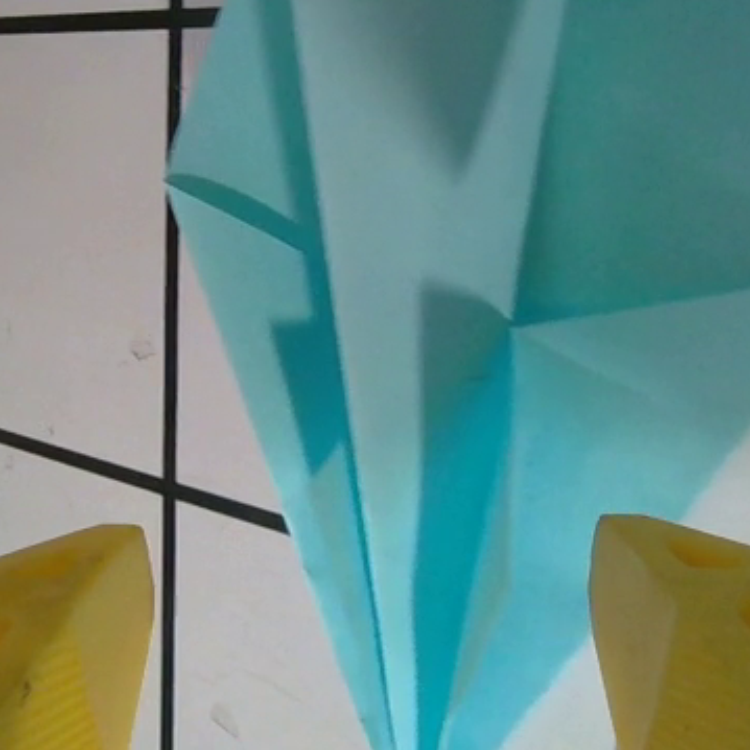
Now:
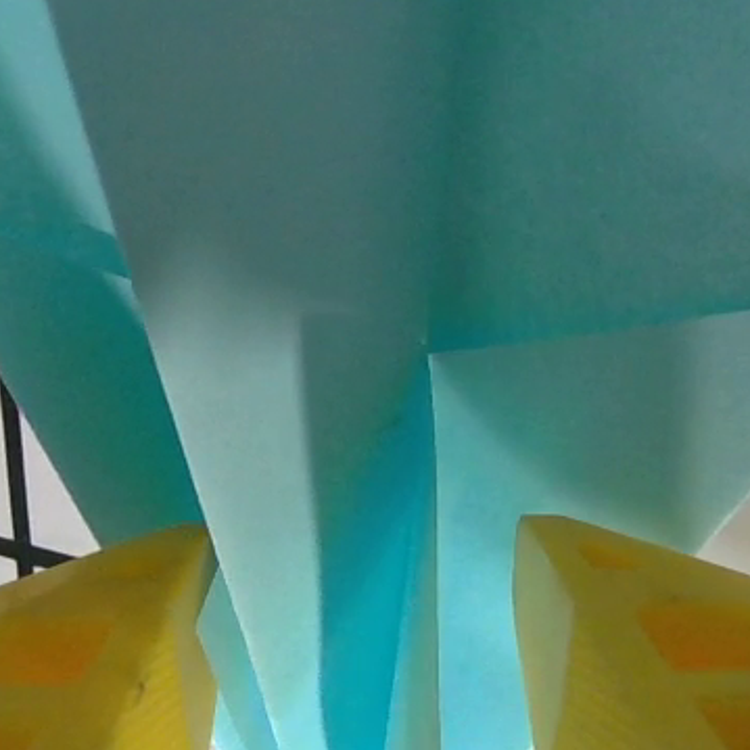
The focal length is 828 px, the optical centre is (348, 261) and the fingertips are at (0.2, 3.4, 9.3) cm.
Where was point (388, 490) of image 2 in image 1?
[475, 432]
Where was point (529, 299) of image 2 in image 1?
[585, 278]
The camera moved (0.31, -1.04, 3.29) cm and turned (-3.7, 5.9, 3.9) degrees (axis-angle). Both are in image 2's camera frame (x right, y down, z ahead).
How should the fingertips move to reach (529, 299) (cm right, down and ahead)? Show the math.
Same point in image 1: (585, 278)
Lens distortion: small
With the camera's turn undone = (585, 278) rotated by (3.7, -5.9, -3.9) degrees = (494, 212)
Shift in y = 212 - 299 = -87 px
Pixels from centre = 212 - 261 = -49 px
Depth = (focal length × move down - pixels from centre × move ahead) / shift = (828 × (-1.04) - (-49) × 3.29) / (-87) = (-861.12 - (-161.21)) / (-87) = -699.91 / (-87) = 8.0 cm
Right of the camera = (x - centre x) × depth / focal length = (529 - 348) × 8.0 / 828 = 1.7 cm
Down from the camera = (y - centre y) × depth / focal length = (299 - 261) × 8.0 / 828 = 0.4 cm
Offset = (right, down, depth) - fingertips = (1.7, 0.4, 8.0) - (0.2, 3.4, 9.3) = (1.5, -3.0, -1.3) cm
Between the fingers? no
